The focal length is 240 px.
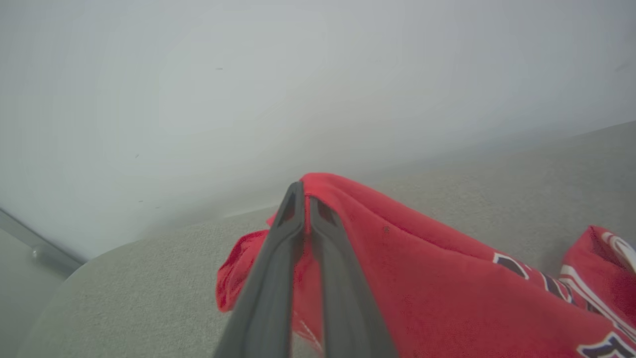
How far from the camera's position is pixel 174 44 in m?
0.350

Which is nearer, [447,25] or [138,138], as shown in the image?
[447,25]

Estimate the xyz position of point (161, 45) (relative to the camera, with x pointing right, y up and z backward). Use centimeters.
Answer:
(-22.8, 18.6, -35.0)

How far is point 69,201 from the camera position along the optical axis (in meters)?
0.515

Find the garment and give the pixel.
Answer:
(422, 278)

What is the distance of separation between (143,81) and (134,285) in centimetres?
30.1

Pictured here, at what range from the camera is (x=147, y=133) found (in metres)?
0.433

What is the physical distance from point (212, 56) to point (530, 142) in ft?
2.227

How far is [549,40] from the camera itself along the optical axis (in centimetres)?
39.9

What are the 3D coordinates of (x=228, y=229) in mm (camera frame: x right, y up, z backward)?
(-123, -81, -343)

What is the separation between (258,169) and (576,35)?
2.104 feet

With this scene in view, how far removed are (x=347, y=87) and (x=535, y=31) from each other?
0.335 metres

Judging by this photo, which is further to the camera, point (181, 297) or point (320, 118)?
point (320, 118)

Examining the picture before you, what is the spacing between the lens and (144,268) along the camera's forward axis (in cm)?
30.9

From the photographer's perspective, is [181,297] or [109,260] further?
[109,260]

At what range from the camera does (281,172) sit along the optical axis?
517mm

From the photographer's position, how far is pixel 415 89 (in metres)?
0.431

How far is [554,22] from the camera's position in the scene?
38.1 cm
